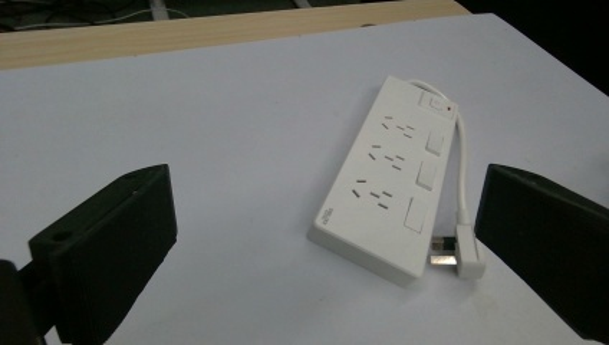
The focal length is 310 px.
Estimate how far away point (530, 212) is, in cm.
7.7
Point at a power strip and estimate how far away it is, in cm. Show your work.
Pixel: (375, 219)
Edges: (348, 154), (439, 200)
Size in pixels = sqrt((439 - 348)**2 + (200 - 154)**2) = 102 px
True size ~ 8.4 cm
Depth = focal length * true size / size in pixels = 310 * 8.4 / 102 = 25.5 cm
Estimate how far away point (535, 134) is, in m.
0.37
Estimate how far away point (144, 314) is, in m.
0.20
